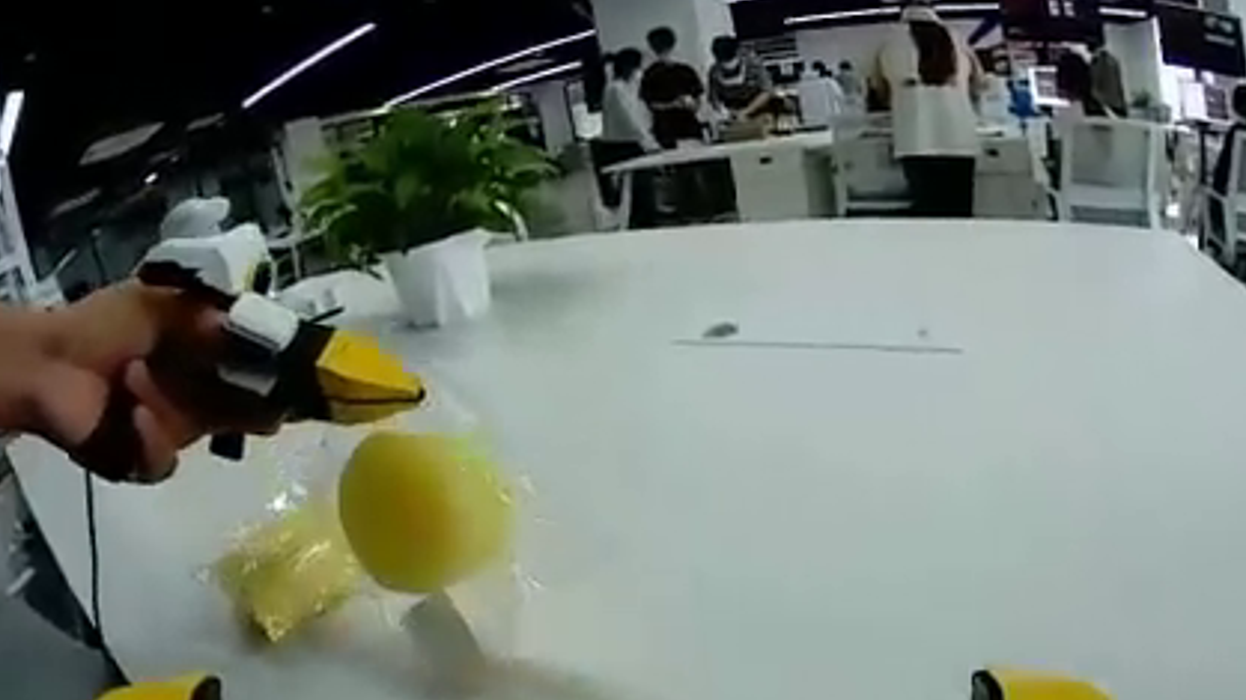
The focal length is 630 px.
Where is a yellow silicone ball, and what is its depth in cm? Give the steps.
Location: (424, 510)
Opposite edges: (386, 433), (459, 580)
Span in pixels = √((459 − 386)² + (580 − 433)²) = 164 px
Physical span ≈ 7.1 cm
Depth = focal length × physical span ÷ span in pixels = 630 × 7.1 ÷ 164 = 27.3 cm
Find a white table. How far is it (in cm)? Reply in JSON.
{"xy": [982, 510], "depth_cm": 31.4}
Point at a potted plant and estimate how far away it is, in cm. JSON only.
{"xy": [424, 201], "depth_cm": 81.0}
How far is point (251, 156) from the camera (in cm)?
540.5
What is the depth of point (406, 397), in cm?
27.8
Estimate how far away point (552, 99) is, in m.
5.823
